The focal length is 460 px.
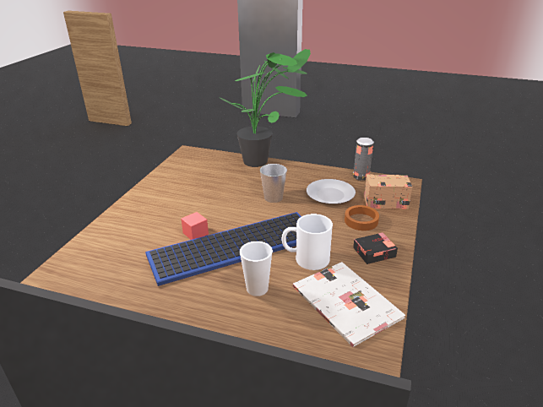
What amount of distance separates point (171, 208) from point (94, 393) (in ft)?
1.791

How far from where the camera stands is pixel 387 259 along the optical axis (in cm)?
114.9

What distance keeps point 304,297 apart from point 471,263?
158.0cm

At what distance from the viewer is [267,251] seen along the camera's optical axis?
1030mm

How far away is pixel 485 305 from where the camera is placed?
2044 millimetres

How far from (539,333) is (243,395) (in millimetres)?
1598

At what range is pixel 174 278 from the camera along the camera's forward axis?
108.1 centimetres

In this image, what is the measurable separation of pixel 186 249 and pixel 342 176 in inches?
24.08

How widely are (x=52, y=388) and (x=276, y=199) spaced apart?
752 millimetres

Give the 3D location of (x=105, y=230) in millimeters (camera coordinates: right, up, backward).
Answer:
(-458, -74, -1272)

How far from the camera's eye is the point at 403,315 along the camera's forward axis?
0.973 meters

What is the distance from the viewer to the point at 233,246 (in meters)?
1.174

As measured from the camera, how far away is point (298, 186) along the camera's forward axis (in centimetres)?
147.2

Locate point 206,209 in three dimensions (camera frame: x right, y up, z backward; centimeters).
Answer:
(-19.2, -1.9, -135.6)

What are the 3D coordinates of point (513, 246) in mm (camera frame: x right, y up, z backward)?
(1293, -228, -2415)

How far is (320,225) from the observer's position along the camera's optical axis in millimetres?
1141

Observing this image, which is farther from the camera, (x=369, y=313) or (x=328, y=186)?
(x=328, y=186)

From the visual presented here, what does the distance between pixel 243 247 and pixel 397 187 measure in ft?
1.757

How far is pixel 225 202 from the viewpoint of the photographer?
139.2 cm
